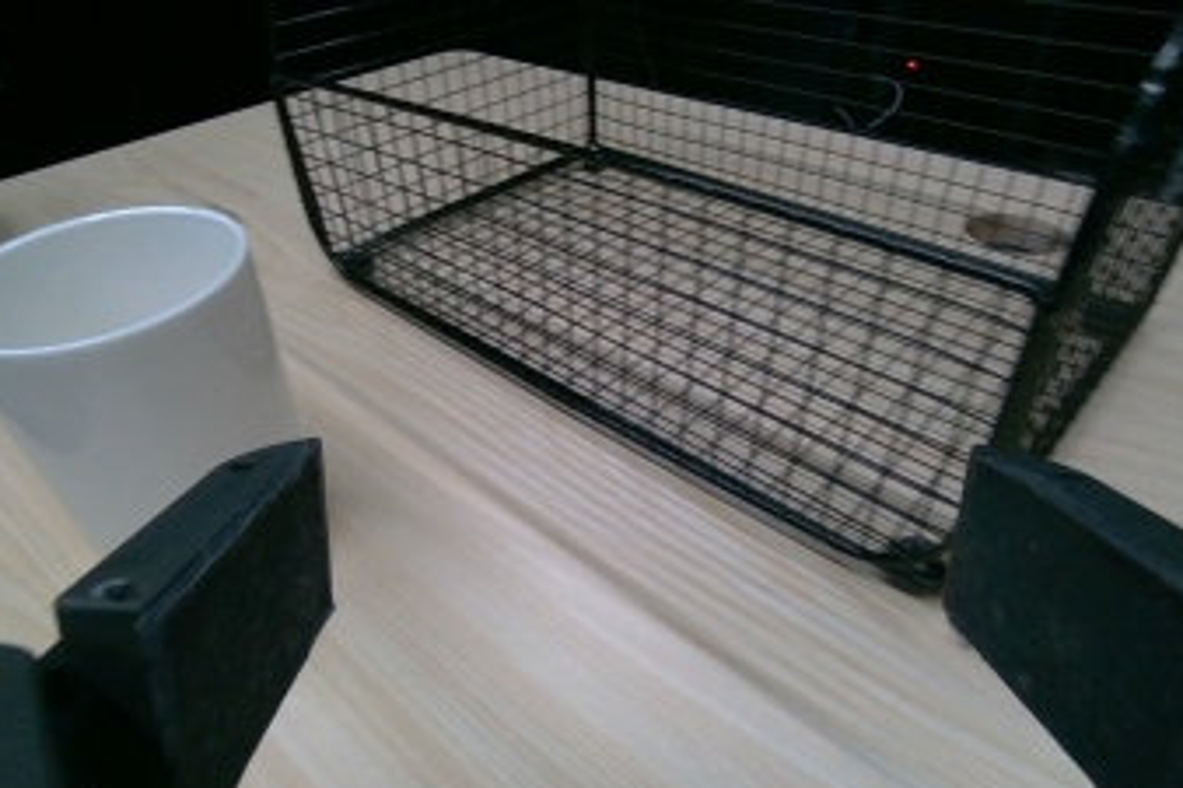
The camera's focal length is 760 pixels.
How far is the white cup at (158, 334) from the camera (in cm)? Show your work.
True span ≈ 6.4 cm
Edges: (8, 424), (254, 277)
Span in pixels = √((254 − 8)² + (424 − 277)²) = 287 px
Distance = focal length × true span / span in pixels = 760 × 6.4 / 287 = 16.9 cm
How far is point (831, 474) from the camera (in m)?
0.268
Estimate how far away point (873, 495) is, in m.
0.254
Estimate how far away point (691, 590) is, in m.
0.233
